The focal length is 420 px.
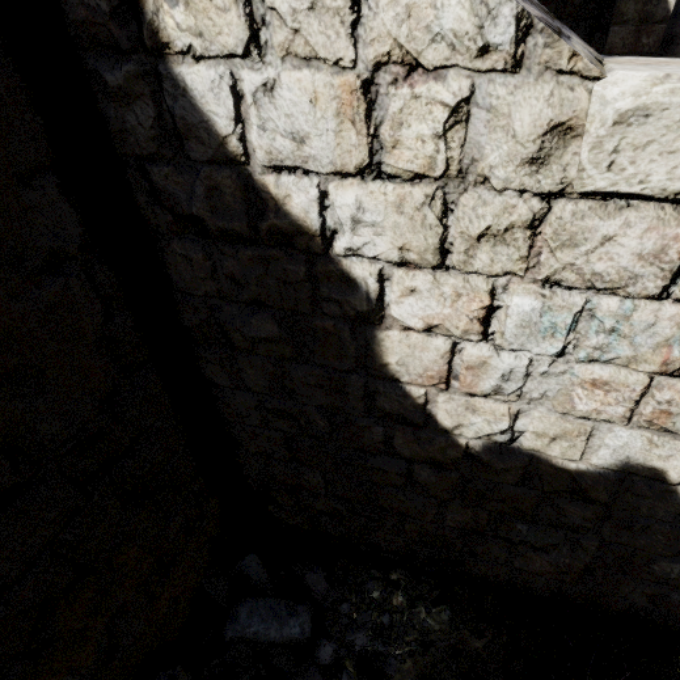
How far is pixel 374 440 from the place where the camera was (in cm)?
354

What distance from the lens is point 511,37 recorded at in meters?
1.63

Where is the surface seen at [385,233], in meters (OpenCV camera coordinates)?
(0.26, -0.58, 2.32)

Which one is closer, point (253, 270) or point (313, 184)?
point (313, 184)

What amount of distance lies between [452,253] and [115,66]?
1.95 m

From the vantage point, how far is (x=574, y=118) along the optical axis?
171 cm

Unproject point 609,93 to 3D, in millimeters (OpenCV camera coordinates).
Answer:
(1059, -962, 1600)

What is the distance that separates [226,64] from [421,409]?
240 centimetres

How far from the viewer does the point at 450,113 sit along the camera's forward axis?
1.86m

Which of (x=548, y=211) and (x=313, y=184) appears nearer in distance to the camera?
(x=548, y=211)

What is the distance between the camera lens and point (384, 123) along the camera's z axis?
6.47 feet

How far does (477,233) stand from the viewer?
215 centimetres

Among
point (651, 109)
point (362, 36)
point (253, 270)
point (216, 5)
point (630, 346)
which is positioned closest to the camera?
point (651, 109)

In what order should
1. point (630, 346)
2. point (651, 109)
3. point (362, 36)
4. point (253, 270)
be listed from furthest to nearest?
point (253, 270), point (630, 346), point (362, 36), point (651, 109)

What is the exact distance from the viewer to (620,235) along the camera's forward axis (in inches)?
75.9

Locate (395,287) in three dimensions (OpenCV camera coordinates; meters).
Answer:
(0.34, -0.31, 2.52)

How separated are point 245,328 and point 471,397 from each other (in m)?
1.71

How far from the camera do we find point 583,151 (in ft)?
5.80

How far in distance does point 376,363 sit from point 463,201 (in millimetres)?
1284

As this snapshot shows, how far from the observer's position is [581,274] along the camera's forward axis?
82.8 inches

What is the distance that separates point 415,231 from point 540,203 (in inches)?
24.5

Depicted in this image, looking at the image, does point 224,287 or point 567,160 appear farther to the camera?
point 224,287

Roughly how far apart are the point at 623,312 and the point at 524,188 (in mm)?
885
